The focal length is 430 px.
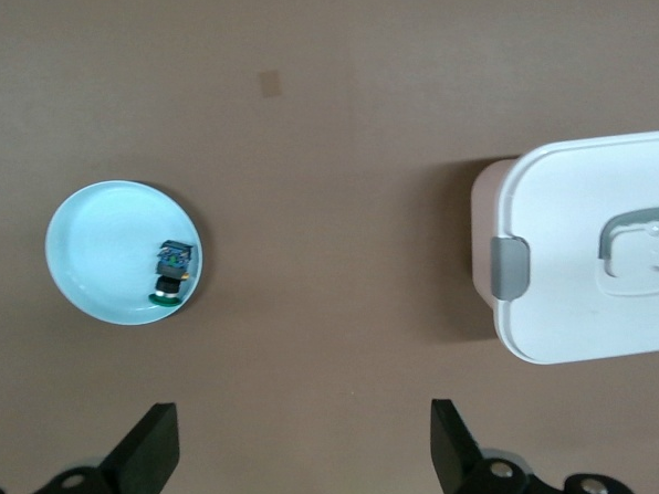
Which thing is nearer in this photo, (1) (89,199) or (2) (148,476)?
(2) (148,476)

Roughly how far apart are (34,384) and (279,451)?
1.142 feet

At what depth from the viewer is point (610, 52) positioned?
527 millimetres

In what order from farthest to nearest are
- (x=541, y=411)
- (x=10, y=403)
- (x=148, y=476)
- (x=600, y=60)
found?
(x=541, y=411)
(x=10, y=403)
(x=600, y=60)
(x=148, y=476)

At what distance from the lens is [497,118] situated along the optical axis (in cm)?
53.6

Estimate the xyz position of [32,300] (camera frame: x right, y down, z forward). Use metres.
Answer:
(-0.381, 0.068, 0.549)

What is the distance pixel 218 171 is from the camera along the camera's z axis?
52.8 centimetres

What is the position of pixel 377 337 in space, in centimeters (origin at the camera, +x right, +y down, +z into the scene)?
(6.7, 12.6, 59.7)

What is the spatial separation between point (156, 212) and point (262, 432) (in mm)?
345

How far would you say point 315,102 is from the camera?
0.52 metres

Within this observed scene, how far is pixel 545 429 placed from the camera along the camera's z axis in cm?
65.5

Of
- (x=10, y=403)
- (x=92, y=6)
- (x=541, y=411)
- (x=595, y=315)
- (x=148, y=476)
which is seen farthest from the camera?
(x=541, y=411)

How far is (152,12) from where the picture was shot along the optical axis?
0.48 m

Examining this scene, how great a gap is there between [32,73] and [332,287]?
1.423 ft

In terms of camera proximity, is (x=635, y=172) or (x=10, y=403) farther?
(x=10, y=403)

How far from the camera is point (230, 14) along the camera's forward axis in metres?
0.49

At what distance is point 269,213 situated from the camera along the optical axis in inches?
21.46

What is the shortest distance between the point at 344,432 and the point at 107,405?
33.6 centimetres

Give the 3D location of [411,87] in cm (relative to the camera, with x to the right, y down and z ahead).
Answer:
(10.1, -19.4, 52.0)

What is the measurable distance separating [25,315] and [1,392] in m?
0.12

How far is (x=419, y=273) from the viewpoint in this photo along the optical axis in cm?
57.9

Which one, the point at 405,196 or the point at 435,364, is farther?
the point at 435,364

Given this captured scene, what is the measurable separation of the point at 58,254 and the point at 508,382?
0.64 metres
